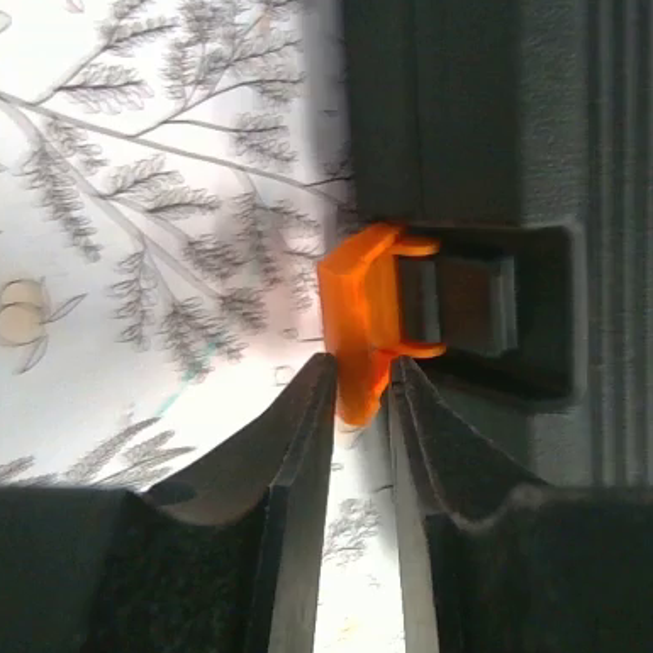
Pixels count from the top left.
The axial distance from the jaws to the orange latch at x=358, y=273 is 12mm.
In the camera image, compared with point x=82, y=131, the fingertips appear lower.
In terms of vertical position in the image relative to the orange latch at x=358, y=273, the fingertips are further down.
